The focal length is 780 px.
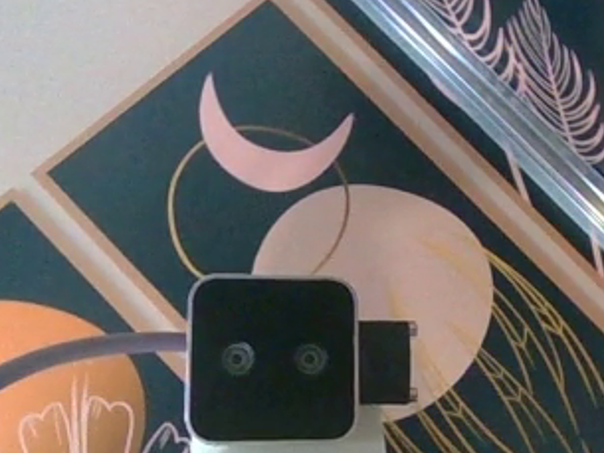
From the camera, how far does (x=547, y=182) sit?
32.73 inches

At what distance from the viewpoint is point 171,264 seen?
81.8 centimetres

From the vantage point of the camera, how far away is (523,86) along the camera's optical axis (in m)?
0.812

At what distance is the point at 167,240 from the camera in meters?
0.824

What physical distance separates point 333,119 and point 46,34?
312mm

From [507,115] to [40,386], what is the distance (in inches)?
21.71

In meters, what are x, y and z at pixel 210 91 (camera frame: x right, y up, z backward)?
(-0.094, 0.142, -0.868)

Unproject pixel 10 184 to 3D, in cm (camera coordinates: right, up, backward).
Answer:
(-29.0, 4.0, -83.5)

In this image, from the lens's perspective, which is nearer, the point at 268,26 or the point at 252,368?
the point at 252,368

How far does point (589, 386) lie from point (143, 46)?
0.595 m

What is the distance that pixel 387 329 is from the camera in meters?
0.202

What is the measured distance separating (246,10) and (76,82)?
19.6 centimetres

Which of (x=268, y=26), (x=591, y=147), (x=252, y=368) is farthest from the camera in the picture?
(x=268, y=26)

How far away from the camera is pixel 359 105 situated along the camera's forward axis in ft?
2.842

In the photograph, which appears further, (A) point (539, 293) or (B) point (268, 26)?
(B) point (268, 26)

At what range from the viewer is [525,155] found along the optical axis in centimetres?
83.4

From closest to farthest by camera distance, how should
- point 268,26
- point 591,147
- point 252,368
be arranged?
point 252,368 < point 591,147 < point 268,26

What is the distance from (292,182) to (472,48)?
24.1cm

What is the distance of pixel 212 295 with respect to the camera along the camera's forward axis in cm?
19.8

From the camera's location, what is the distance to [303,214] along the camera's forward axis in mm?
834

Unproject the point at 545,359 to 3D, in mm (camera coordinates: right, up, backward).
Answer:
(255, -139, -790)

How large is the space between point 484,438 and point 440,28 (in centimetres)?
43.9

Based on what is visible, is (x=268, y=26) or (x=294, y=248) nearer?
(x=294, y=248)
